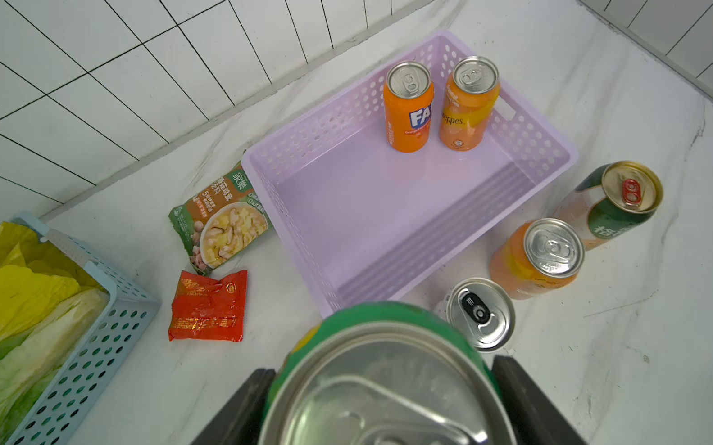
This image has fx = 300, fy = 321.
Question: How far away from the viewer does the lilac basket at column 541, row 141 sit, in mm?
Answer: ~363 mm.

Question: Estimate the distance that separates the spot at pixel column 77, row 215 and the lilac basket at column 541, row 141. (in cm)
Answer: ~68.2 cm.

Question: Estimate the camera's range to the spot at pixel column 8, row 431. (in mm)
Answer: ~352 mm.

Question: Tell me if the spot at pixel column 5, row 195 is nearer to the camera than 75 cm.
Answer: Yes.

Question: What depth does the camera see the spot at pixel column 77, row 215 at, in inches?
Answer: ~19.2 in.

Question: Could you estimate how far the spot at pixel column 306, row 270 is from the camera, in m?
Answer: ~0.331 m.

